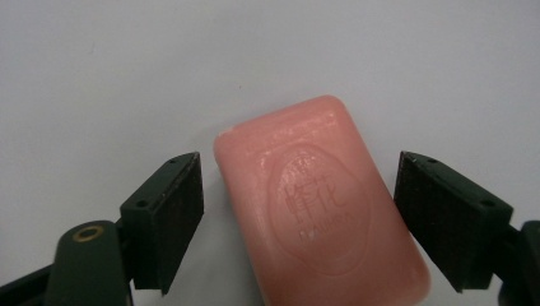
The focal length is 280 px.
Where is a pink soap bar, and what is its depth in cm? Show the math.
Pixel: (334, 256)
Edge pixels: (245, 242), (387, 193)
Apparent size = √((387 - 245)² + (242 - 193)²) = 150 px
Actual size ≈ 4.9 cm
Distance = focal length · actual size / apparent size = 280 · 4.9 / 150 = 9.1 cm
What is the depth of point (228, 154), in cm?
9.5
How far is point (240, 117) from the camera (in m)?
0.129
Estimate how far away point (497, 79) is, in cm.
13.5
